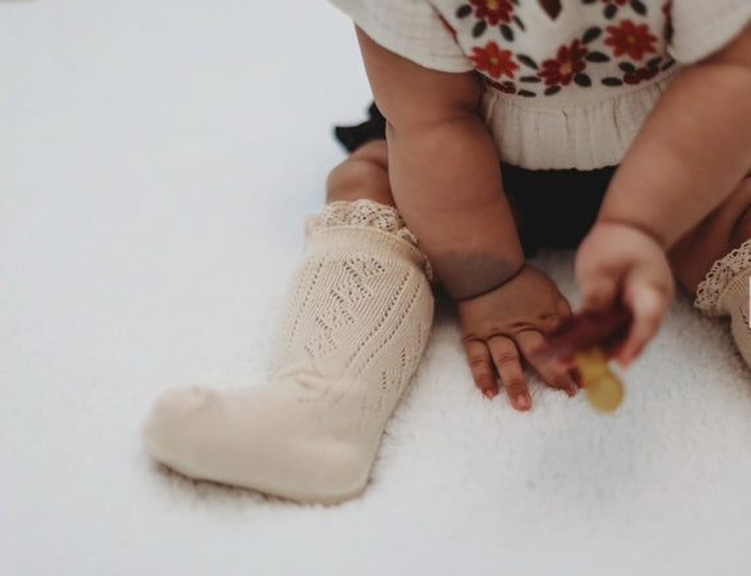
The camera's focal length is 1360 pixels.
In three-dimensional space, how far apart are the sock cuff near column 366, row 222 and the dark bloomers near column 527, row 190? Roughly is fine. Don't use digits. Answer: ninety-six millimetres
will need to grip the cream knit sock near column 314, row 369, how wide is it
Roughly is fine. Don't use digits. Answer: sixty-six millimetres
